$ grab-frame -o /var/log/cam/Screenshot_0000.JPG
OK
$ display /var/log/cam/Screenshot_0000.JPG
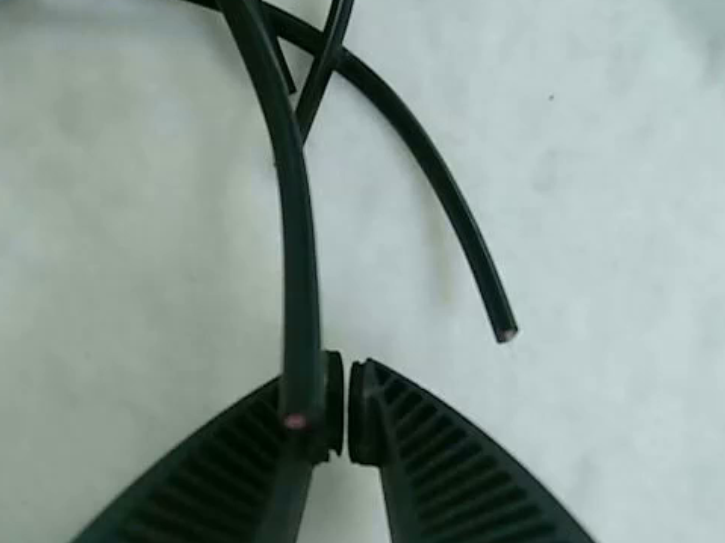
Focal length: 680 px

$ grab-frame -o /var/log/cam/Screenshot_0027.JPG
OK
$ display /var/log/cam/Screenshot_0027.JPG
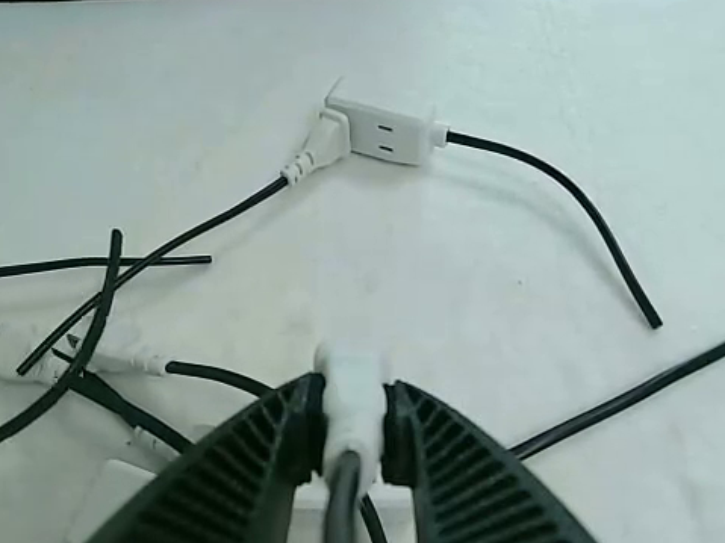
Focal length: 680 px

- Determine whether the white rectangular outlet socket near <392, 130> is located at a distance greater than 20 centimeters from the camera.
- yep
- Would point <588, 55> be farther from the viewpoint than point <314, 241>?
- yep
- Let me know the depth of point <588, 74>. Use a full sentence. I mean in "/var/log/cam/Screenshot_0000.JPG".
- The camera sees point <588, 74> at a depth of 15.2 centimeters.
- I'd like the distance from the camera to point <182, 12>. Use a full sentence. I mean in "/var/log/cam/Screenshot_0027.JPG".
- Point <182, 12> sits 39.3 centimeters from the camera.
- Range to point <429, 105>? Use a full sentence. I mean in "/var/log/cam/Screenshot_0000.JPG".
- The estimated depth of point <429, 105> from the camera is 15.2 centimeters.
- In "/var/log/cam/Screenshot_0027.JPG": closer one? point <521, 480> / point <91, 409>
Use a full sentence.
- When point <521, 480> and point <91, 409> are compared by distance to the camera, the closer is point <521, 480>.
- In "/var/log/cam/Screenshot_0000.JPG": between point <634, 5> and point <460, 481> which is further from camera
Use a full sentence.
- For point <634, 5> versus point <460, 481>, the deeper object is point <634, 5>.
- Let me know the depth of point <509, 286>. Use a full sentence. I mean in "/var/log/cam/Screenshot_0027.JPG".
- The range from the camera to point <509, 286> is 27.1 centimeters.
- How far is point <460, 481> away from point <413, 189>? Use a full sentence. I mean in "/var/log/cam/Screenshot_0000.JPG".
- The distance from point <460, 481> to point <413, 189> is 7.1 centimeters.
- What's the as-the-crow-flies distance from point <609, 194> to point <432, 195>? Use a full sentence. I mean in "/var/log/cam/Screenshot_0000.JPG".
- The direct distance between point <609, 194> and point <432, 195> works out to 3.9 centimeters.
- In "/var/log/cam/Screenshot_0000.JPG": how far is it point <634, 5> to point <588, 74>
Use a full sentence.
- The direct distance between point <634, 5> and point <588, 74> works out to 1.9 centimeters.
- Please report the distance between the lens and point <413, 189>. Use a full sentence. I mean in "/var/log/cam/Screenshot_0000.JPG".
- Along the camera's viewing axis, point <413, 189> is 15.0 centimeters out.
